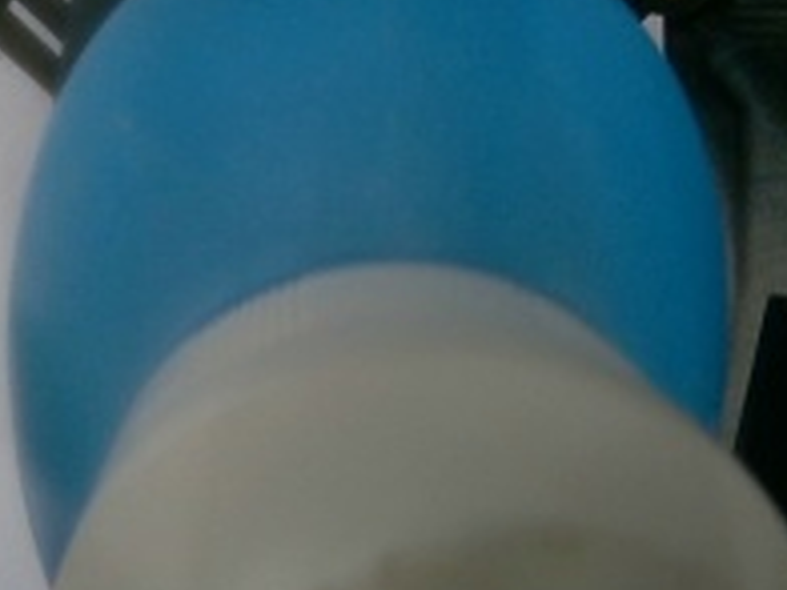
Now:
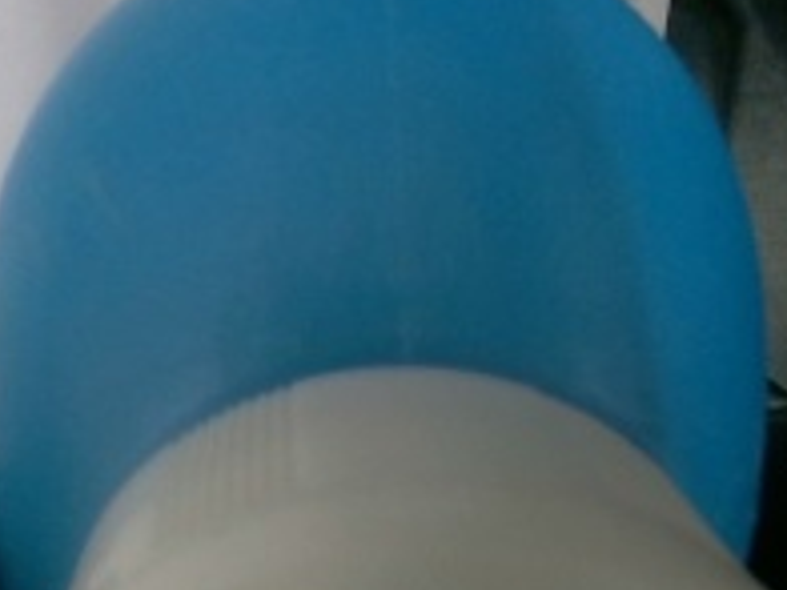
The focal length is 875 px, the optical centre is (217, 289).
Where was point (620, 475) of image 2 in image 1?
on the gripper
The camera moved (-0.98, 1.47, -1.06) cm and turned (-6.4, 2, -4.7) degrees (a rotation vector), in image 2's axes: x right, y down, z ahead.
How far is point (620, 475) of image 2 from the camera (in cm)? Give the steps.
Same point in image 1: it moves with the camera, so can't triangulate
Depth: about 6.4 cm
